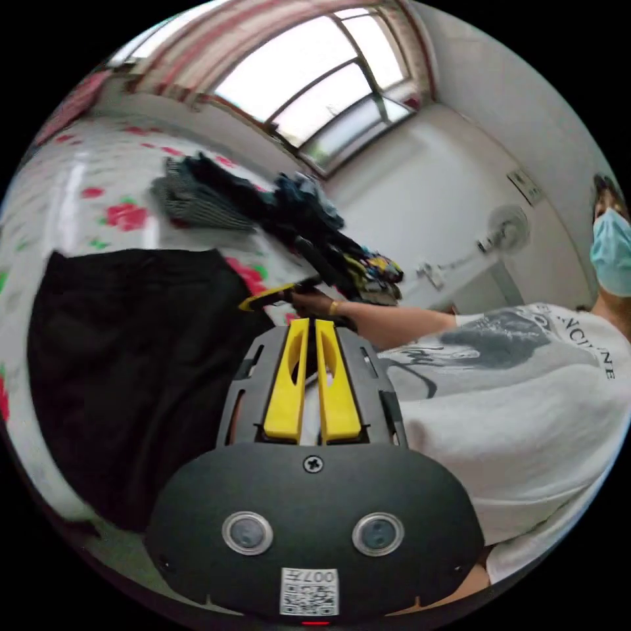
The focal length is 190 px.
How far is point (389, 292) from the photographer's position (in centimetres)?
125.9
